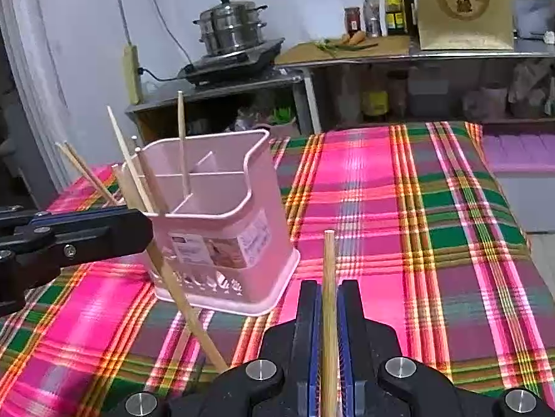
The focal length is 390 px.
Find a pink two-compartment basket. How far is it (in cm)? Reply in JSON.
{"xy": [220, 227], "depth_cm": 28.8}
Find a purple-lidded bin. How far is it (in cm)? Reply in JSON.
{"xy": [534, 157], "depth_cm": 123.6}
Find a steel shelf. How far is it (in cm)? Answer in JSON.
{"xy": [453, 53], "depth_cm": 104.2}
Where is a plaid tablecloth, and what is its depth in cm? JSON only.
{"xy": [390, 213], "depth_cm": 43.5}
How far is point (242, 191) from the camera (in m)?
0.321
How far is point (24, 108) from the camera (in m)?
1.098
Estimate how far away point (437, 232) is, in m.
0.389
